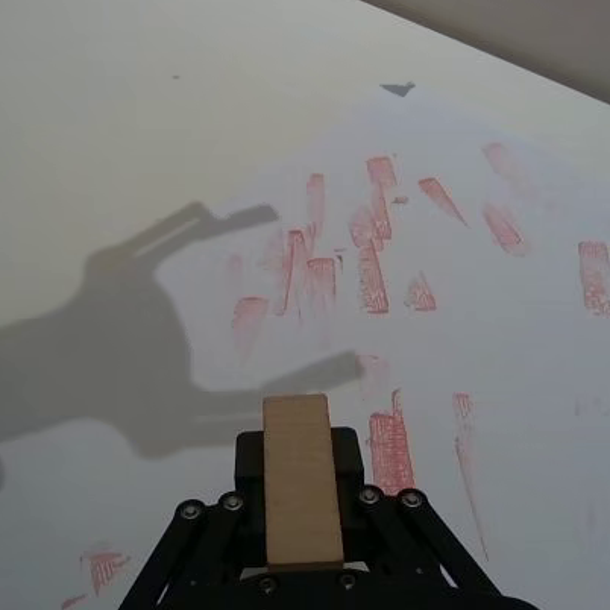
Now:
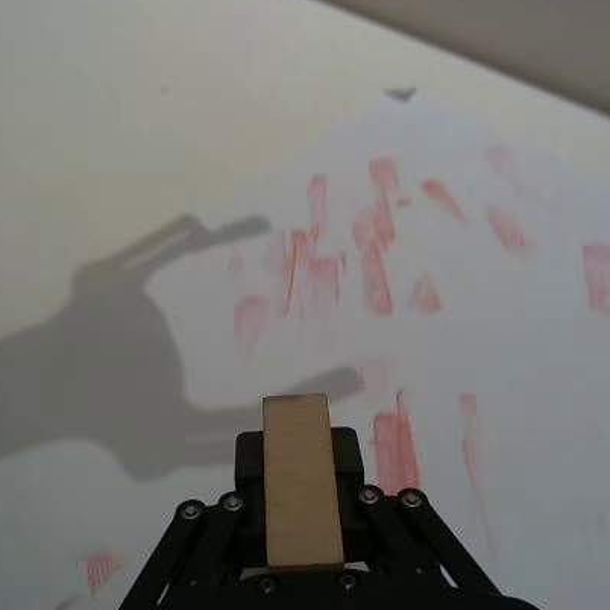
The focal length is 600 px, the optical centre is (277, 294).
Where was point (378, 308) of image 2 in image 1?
[374, 307]
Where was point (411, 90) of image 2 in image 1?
[409, 85]
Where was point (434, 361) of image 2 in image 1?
[426, 357]
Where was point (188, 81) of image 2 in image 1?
[195, 79]
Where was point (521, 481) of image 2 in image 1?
[505, 474]
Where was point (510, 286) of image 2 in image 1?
[504, 283]
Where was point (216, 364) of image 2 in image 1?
[216, 359]
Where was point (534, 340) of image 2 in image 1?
[525, 337]
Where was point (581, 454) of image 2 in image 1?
[566, 448]
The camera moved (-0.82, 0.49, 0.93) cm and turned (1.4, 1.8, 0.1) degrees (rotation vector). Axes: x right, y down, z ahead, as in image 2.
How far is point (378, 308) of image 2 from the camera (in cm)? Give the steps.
In image 1: (374, 307)
Lens distortion: small
Without the rotation = (374, 307) rotated by (-1.4, -1.8, -0.1) degrees = (355, 321)
Parallax in x = 355 − 378 = -23 px
Pixels from centre = 355 − 277 = 78 px
Depth = (focal length × move right − pixels from centre × move ahead) / parallax = (600 × (-0.82) − 78 × 0.93) / (-23) = (-492 − 72.54) / (-23) = -564.54 / (-23) = 24.5 cm
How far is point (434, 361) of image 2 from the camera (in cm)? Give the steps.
In image 1: (426, 357)
Lens distortion: small
Without the rotation = (426, 357) rotated by (-1.4, -1.8, -0.1) degrees = (407, 371)
Parallax in x = 407 − 434 = -27 px
Pixels from centre = 407 − 277 = 130 px
Depth = (focal length × move right − pixels from centre × move ahead) / parallax = (600 × (-0.82) − 130 × 0.93) / (-27) = (-492 − 120.9) / (-27) = -612.9 / (-27) = 22.7 cm
